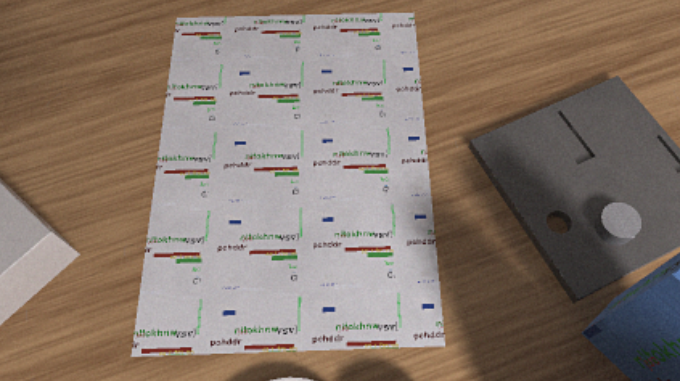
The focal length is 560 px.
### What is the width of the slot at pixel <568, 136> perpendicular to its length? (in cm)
1.7 centimetres.

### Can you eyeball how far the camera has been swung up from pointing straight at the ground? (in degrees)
28°.

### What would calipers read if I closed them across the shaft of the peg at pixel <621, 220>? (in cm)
2.8 centimetres.

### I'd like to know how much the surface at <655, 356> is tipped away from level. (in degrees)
90°.

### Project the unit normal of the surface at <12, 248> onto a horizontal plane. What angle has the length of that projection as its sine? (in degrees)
0°.

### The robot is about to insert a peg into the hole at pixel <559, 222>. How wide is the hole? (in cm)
1.8 centimetres.

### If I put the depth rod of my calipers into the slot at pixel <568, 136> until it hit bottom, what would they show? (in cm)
0.4 centimetres.

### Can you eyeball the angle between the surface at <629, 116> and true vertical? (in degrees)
90°.

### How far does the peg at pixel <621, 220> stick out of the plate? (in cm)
1.3 centimetres.

